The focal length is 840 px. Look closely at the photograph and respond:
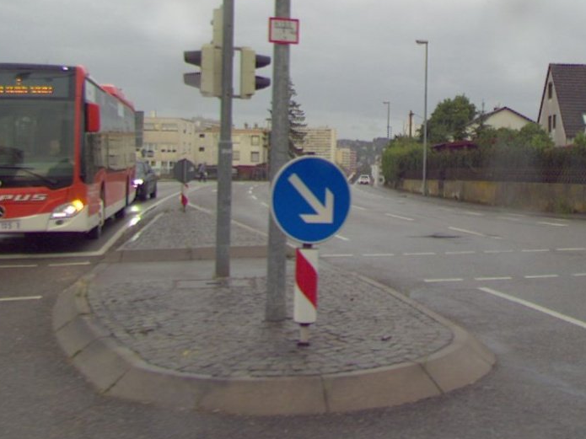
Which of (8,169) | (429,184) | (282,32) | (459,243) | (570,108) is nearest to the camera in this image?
(282,32)

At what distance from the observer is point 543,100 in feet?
224

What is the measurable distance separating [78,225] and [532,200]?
20379 millimetres

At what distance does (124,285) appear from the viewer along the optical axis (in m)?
8.79

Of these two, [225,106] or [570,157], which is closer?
[225,106]

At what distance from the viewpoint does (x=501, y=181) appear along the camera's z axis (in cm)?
3239

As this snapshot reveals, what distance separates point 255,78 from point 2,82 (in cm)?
528

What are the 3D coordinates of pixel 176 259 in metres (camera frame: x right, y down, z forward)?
(-1.61, 0.53, 12.15)

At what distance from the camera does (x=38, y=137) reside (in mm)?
14933

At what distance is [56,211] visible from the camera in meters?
13.7

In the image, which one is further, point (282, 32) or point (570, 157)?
point (570, 157)

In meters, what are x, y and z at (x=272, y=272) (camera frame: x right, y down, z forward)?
(-0.23, 0.64, 10.82)

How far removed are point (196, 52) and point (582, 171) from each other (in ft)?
68.4

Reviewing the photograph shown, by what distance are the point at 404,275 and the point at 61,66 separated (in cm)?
688

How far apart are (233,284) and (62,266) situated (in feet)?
12.7

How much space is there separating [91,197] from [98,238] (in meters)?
1.40

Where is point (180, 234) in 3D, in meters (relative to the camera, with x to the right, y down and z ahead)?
(-1.87, 0.23, 14.59)

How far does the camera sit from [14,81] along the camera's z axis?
13668mm

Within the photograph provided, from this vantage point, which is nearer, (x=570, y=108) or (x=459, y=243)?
(x=459, y=243)

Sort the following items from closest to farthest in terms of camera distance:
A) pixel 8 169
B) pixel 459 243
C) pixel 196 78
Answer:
1. pixel 196 78
2. pixel 8 169
3. pixel 459 243

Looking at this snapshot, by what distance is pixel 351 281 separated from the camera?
28.4 feet

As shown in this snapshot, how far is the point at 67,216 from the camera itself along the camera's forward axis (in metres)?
13.7

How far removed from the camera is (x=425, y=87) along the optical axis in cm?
4398
